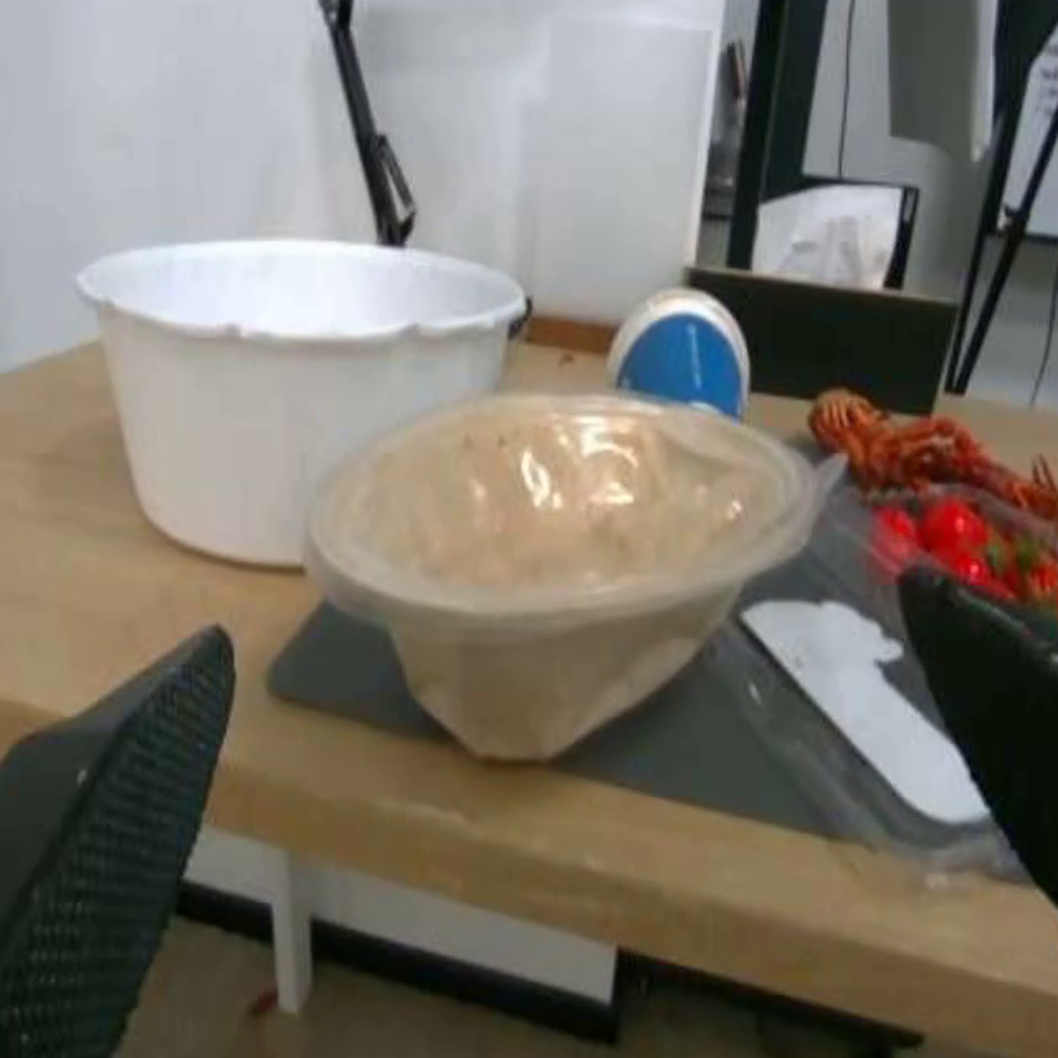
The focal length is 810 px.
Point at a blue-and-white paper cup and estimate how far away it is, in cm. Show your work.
Pixel: (678, 349)
Endpoints: (618, 330), (748, 362)
Apparent size = √((748 − 618)² + (362 − 330)²) = 134 px
True size ≈ 8.0 cm
Depth = focal length × true size ÷ apparent size = 810 × 8.0 ÷ 134 = 48.4 cm
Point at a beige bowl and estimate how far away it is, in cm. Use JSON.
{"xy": [546, 551], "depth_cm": 33.8}
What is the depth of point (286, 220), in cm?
89.9
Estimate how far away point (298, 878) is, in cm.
111.9
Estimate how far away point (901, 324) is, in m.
0.695
